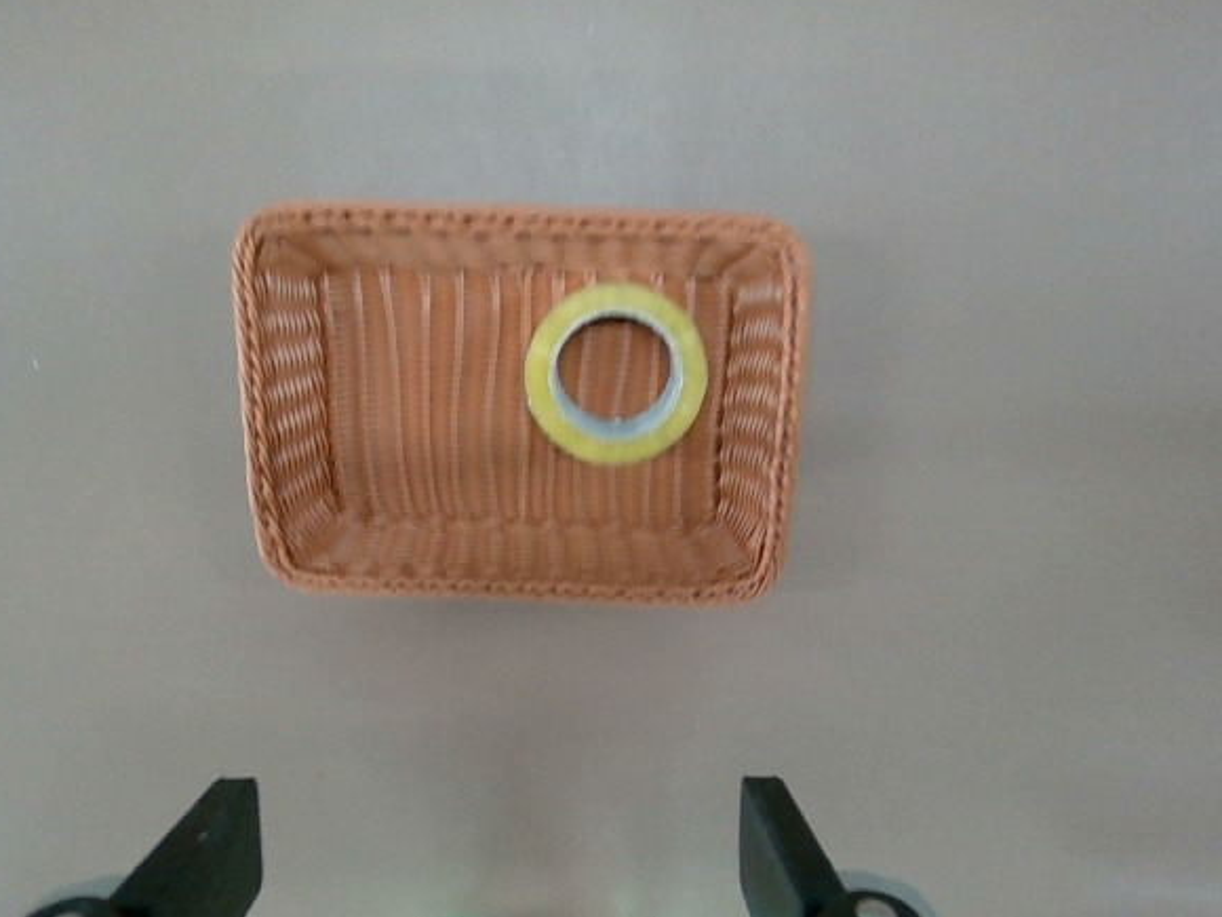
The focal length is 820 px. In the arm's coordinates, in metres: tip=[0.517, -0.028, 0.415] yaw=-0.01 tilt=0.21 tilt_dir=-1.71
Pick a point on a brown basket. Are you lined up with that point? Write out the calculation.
Brown basket: pixel (405, 473)
Going straight down, the gripper lands at: (554, 407)
Error right in the image ≈ -0.106 m
Error up in the image ≈ -0.048 m
Image right, in the arm's axes = (cos(yaw), sin(yaw)) = (cos(-0.01), sin(-0.01)) = (1.000, -0.010)
Image up, in the arm's axes = (-sin(yaw), cos(yaw)) = (0.010, 1.000)
Move = error right × image right + error up × image up = -0.106 × (1.000, -0.010) + (-0.048) × (0.010, 1.000) = (-0.106, -0.047) m
Target = tip + move = (0.517, -0.028) + (-0.106, -0.047) = (0.411, -0.075) m
Length of the move = √((-0.106)² + (-0.047)²) = 0.116 m
Lined up (within 0.02 m)? 0.116 ≥ 0.02, so no
